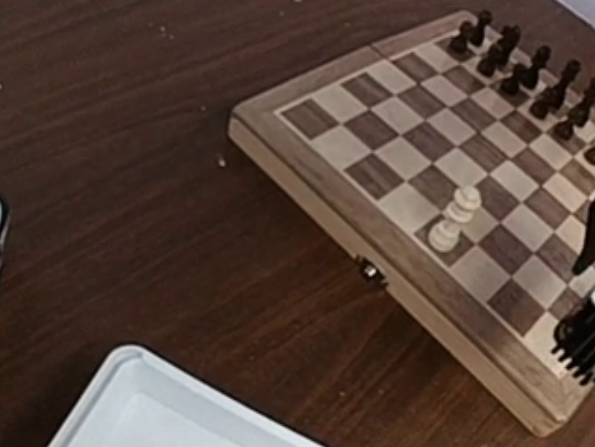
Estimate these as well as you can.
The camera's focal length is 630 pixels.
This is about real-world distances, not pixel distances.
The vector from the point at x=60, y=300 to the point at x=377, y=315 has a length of 18.2 cm.
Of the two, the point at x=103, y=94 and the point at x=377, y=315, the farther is the point at x=103, y=94.
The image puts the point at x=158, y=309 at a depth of 34.2 cm.
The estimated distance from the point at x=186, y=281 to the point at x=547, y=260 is 22.9 cm.
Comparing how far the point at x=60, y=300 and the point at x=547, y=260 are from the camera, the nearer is the point at x=60, y=300.
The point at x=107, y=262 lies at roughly 35.3 cm from the camera.
